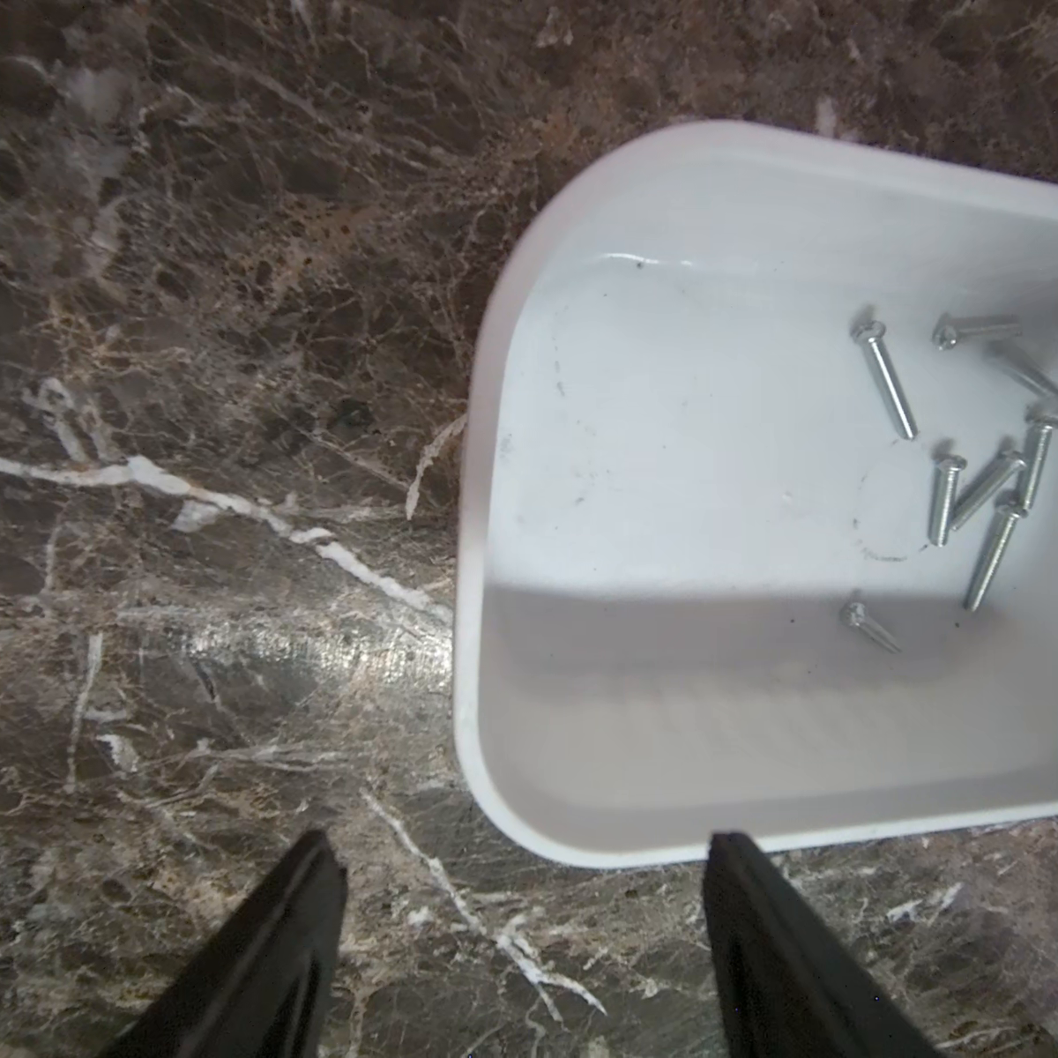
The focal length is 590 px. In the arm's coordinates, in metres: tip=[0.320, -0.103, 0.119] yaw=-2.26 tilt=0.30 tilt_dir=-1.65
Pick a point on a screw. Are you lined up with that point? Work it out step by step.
Screw: at (870, 336)
Where the gripper would land: (483, 725)
Offset right in the picture ~ 0.136 m
Offset up in the picture ~ 0.076 m
Picture right, in the arm's axes = (cos(yaw), sin(yaw)) = (cos(-2.26), sin(-2.26)) = (-0.636, -0.772)
Picture up, in the arm's axes = (-sin(yaw), cos(yaw)) = (0.772, -0.636)
Move = offset right * picture right + offset up * picture up = 0.136 * (-0.636, -0.772) + 0.076 * (0.772, -0.636) = (-0.028, -0.153) m
New position = tip + move = (0.320, -0.103) + (-0.028, -0.153) = (0.292, -0.256) m
Distance to move = sqrt((-0.028)**2 + (-0.153)**2) = 0.156 m
Lined up (within 0.02 m)? 0.156 >= 0.02, so no
